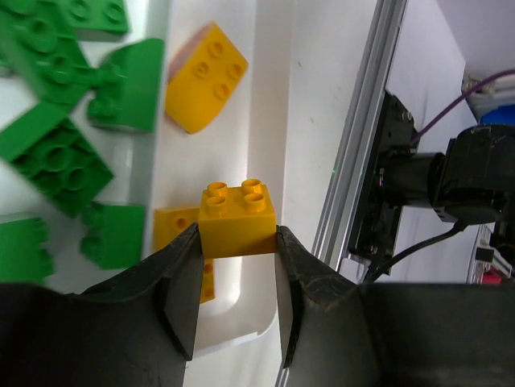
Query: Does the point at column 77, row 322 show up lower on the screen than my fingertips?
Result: yes
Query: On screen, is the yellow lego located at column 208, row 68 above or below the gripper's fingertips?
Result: above
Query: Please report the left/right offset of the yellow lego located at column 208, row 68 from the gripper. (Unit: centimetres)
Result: 2.0cm left
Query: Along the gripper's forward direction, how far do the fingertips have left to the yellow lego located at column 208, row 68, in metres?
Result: 0.085m
